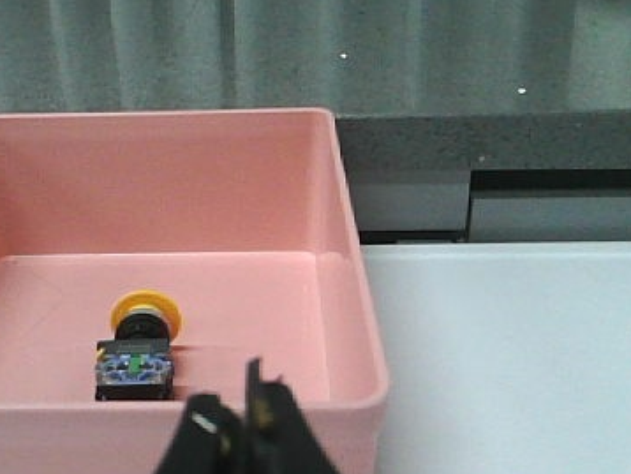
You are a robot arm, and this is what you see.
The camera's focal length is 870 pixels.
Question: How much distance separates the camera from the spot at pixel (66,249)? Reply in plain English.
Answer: Along the camera's viewing axis, the spot at pixel (66,249) is 58.6 centimetres out.

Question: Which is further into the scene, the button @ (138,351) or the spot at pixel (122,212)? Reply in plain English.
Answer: Of the button @ (138,351) and the spot at pixel (122,212), the camera is farther from the spot at pixel (122,212).

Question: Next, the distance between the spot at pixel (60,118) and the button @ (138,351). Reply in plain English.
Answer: The segment joining the spot at pixel (60,118) and the button @ (138,351) has a length of 19.2 centimetres.

